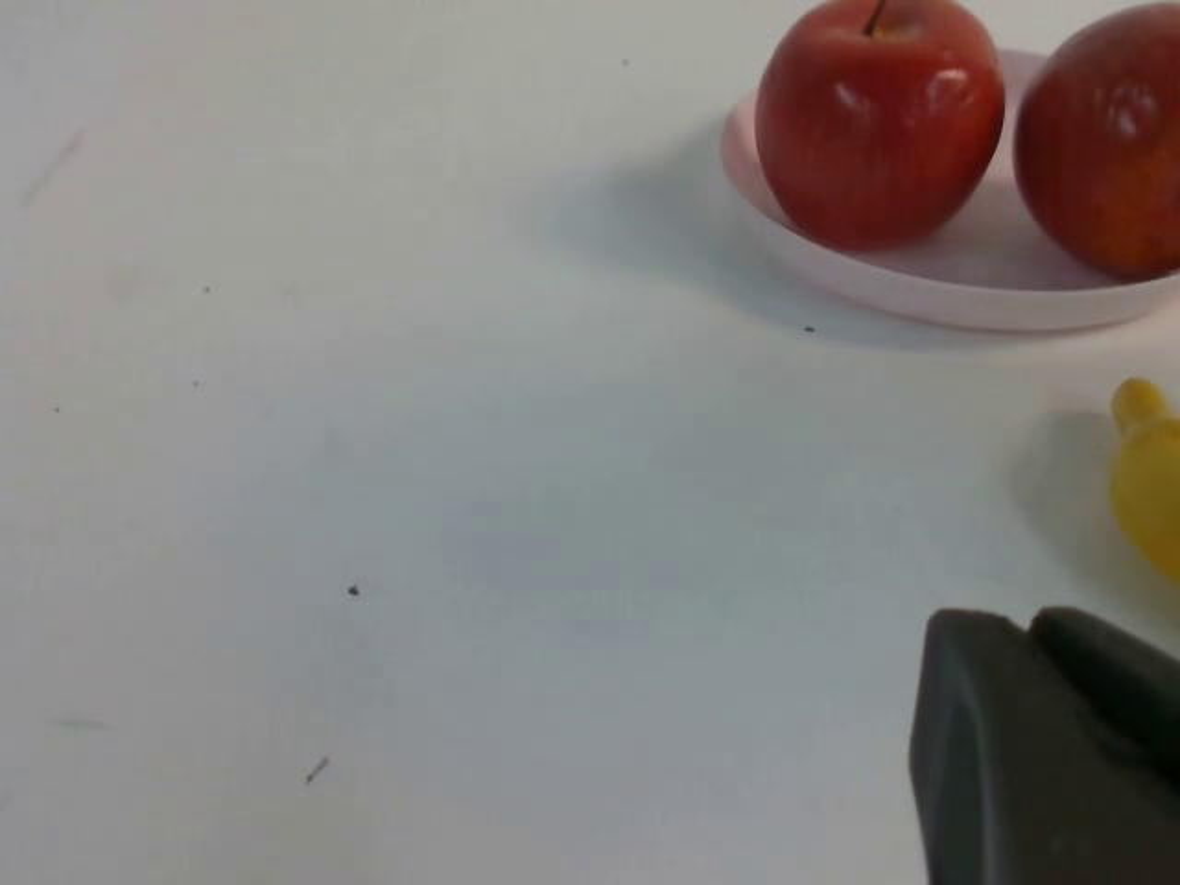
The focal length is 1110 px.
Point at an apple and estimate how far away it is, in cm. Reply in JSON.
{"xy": [878, 115], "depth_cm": 34.0}
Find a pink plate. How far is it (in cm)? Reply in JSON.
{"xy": [989, 271], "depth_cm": 37.7}
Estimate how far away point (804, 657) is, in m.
0.26
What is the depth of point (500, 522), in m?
0.30
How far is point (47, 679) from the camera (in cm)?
26.9
